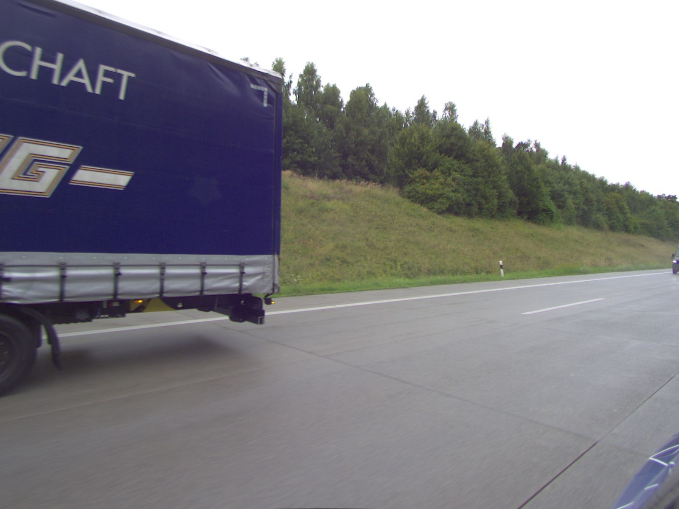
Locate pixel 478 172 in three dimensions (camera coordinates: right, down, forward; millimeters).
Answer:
(14791, -8412, 45271)

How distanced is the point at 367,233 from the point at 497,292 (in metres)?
12.7

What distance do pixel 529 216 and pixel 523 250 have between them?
18734 millimetres

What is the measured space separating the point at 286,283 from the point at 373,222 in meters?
16.0

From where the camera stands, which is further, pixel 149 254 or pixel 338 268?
pixel 338 268

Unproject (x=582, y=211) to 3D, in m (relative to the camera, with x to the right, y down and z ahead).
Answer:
(39.43, -6.83, 69.95)

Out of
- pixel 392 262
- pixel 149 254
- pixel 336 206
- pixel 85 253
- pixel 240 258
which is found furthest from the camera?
pixel 336 206

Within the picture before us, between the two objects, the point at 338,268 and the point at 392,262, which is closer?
the point at 338,268

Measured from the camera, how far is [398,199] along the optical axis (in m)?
38.9

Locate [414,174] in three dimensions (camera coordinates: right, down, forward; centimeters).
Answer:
(730, -754, 4136)

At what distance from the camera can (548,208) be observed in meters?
57.0

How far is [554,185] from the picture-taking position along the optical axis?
193ft

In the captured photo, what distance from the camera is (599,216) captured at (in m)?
76.3

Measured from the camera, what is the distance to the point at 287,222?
24746mm

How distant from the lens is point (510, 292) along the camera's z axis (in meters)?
15.7

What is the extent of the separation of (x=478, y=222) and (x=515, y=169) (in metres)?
17.8

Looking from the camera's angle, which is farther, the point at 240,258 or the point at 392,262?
the point at 392,262

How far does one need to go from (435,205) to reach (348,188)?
937 cm

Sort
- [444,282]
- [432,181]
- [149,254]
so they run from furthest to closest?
[432,181] → [444,282] → [149,254]

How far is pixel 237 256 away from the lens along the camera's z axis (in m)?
5.78

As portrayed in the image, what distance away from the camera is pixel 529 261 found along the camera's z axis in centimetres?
3445

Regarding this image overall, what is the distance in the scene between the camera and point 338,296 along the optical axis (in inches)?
537

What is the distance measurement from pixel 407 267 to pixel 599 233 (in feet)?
177
